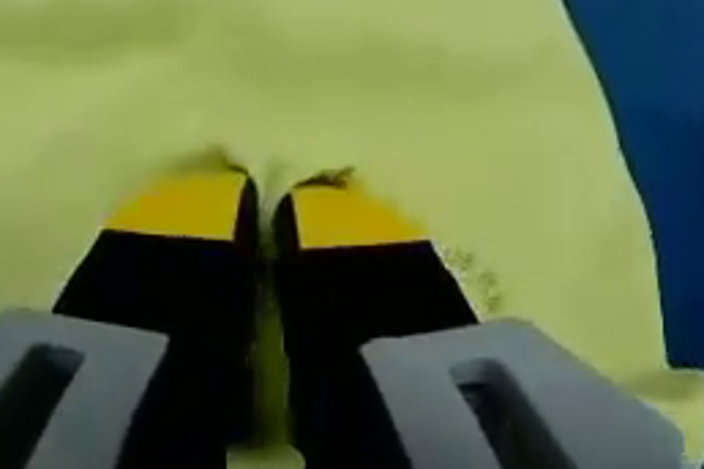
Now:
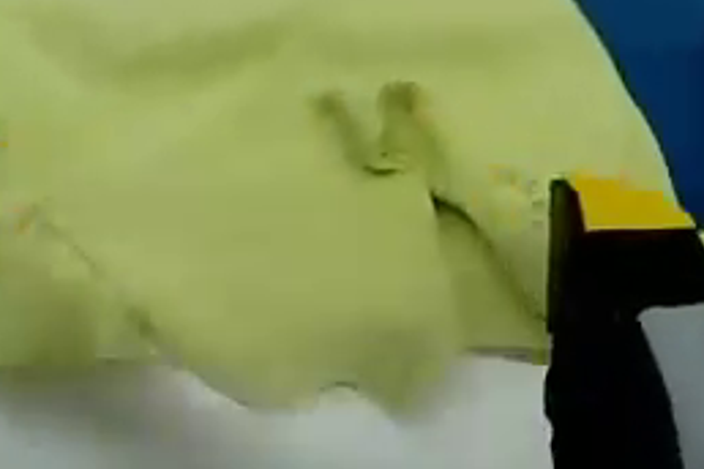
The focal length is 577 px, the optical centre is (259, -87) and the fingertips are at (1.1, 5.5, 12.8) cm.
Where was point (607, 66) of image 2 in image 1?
[604, 125]
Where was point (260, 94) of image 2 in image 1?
[160, 91]
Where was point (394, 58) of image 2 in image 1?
[337, 70]
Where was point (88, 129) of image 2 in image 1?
out of view
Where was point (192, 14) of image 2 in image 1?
out of view
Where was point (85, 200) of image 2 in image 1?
out of view
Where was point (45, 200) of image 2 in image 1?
out of view
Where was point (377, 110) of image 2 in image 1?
[307, 139]
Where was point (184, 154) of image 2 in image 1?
[47, 158]
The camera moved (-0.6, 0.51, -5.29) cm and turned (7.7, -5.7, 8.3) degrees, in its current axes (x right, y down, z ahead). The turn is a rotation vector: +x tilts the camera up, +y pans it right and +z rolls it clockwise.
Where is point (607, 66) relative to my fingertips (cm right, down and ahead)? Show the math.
Match in image 1: (604, 125)
Lens distortion: noticeable, but triangulation still works here
Without the rotation = (604, 125) rotated by (-7.7, 5.7, -8.3) degrees = (748, 173)
Parallax in x = 748 - 607 = 141 px
Pixels from centre = 748 - 259 = 489 px
Depth = (focal length * move right - pixels from centre * move ahead) / parallax = (577 * (-0.6) - 489 * (-5.29)) / 141 = (-346.2 - (-2586.81)) / 141 = 2240.61 / 141 = 15.9 cm
Right of the camera ≈ 11.3 cm
Down from the camera ≈ 5.0 cm
From the fingertips = (right, down, depth) - fingertips = (11.3, 5.0, 15.9) - (1.1, 5.5, 12.8) = (10.2, -0.5, 3.1) cm
Is that point where the fingertips would close? no
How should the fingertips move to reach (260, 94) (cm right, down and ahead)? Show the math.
Match in image 1: (160, 91)
Lens distortion: small
Without the rotation = (160, 91) rotated by (-7.7, 5.7, -8.3) degrees = (248, 187)
Parallax in y = 187 - 94 = 93 px
Pixels from centre = 187 - (-87) = 274 px
Depth = (focal length * move down - pixels from centre * move ahead) / parallax = (577 * 0.51 - 274 * (-5.29)) / 93 = (294.27 - (-1449.46)) / 93 = 1743.73 / 93 = 18.7 cm
Right of the camera ≈ 0.0 cm
Down from the camera ≈ 6.1 cm
From the fingertips = (right, down, depth) - fingertips = (0.0, 6.1, 18.7) - (1.1, 5.5, 12.8) = (-1.1, 0.6, 5.9) cm
Is that point where the fingertips would close? no
